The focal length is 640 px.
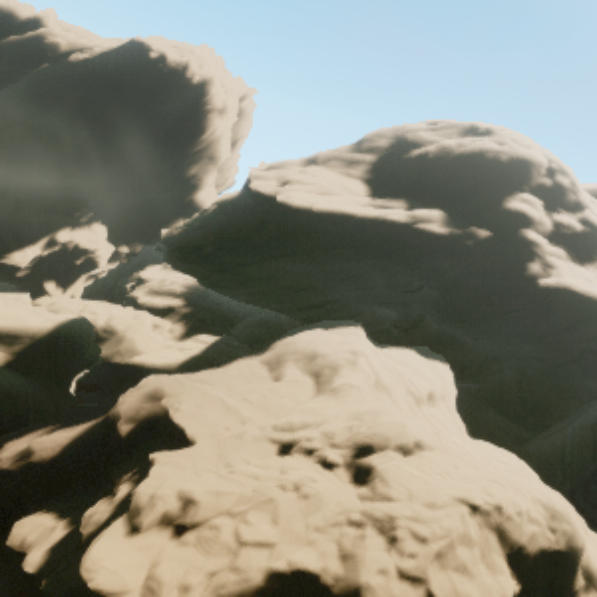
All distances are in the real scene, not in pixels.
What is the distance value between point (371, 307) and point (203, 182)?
3929cm

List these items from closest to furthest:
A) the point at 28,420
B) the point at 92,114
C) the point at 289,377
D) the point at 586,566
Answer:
1. the point at 586,566
2. the point at 289,377
3. the point at 28,420
4. the point at 92,114

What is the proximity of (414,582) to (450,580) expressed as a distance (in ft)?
3.84

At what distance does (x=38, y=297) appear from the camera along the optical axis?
203 feet

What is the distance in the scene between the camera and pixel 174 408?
23.4 metres

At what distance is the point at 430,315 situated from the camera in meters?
42.4

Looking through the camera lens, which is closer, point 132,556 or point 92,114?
point 132,556

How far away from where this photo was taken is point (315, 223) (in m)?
35.9

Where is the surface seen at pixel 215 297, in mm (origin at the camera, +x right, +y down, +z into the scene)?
(-7271, -597, 64354)

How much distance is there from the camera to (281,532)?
1839cm

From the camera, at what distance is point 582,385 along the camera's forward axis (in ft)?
145

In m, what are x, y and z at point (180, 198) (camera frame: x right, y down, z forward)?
(-13.19, -12.11, 77.32)

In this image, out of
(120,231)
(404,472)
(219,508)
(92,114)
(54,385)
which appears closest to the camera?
(219,508)

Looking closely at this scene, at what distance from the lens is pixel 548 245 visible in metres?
40.0

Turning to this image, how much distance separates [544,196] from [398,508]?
31.1 m

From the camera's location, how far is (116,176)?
67.4 m

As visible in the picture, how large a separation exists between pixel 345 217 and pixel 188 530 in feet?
65.5

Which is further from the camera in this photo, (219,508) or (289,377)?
(289,377)

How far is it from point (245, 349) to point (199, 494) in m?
35.5

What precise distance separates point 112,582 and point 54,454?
26.0 ft

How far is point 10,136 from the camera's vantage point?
6356cm

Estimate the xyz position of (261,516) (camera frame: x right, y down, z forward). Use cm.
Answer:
(-72, 551, 1880)

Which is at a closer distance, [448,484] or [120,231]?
[448,484]
